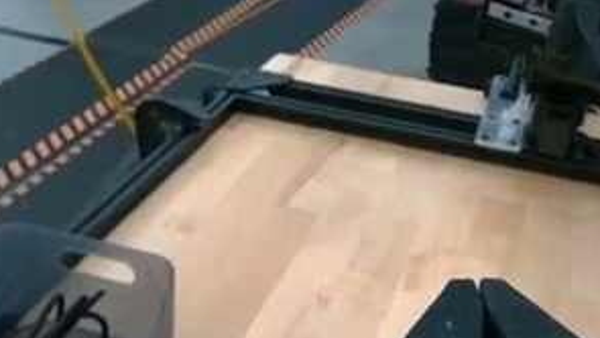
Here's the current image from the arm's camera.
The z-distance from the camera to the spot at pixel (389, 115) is 0.771 metres.
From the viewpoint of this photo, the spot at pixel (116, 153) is 2.337 metres away.
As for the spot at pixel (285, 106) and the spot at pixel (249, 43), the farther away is the spot at pixel (249, 43).
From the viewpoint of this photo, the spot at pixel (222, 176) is 0.676 metres away.
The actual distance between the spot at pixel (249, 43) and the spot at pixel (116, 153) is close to 1.059 metres.
